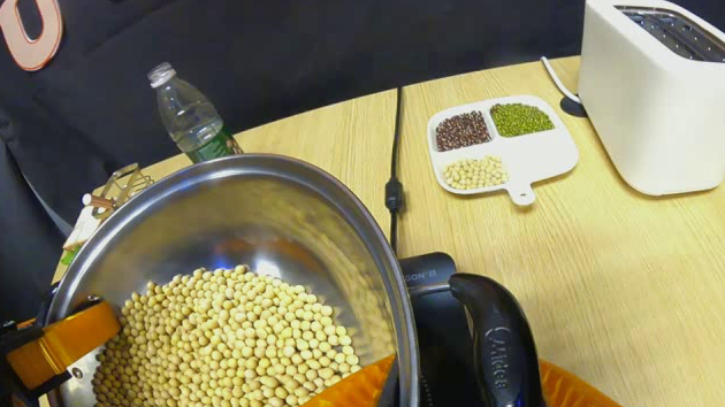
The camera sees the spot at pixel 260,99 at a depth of 54.8 cm.
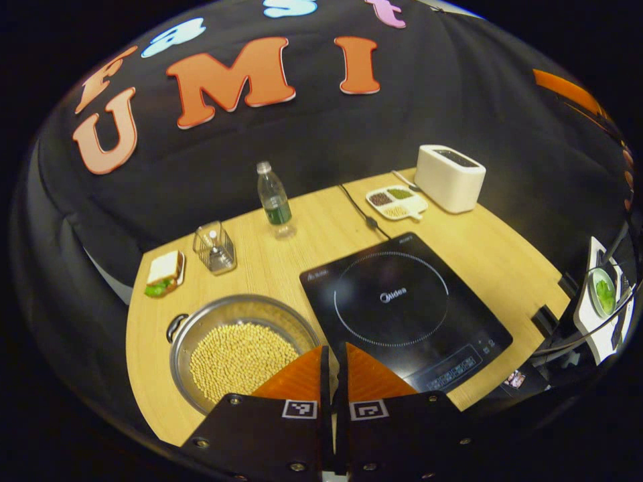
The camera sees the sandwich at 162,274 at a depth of 46.2 cm.
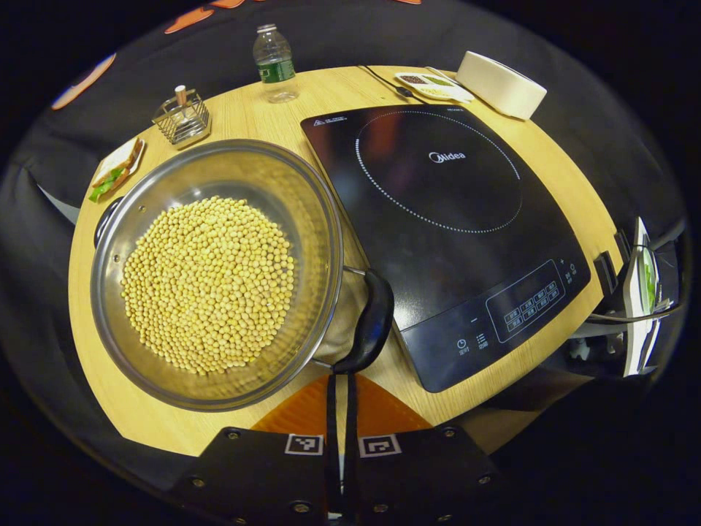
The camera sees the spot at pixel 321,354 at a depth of 20.0 cm.
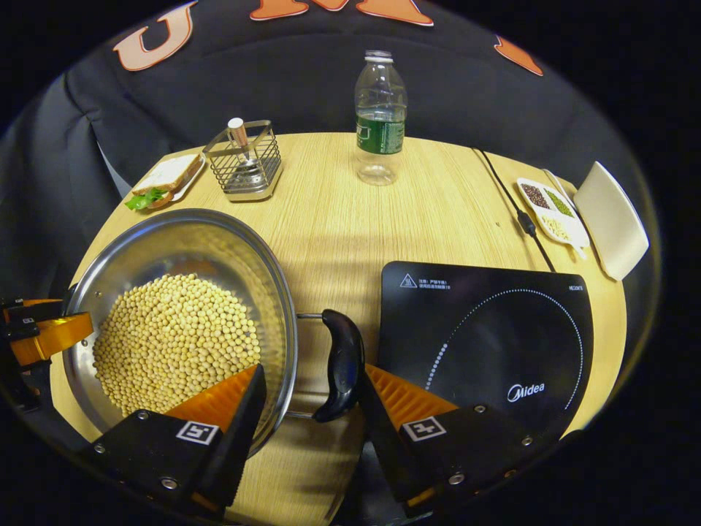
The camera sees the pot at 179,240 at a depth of 17.2 cm.
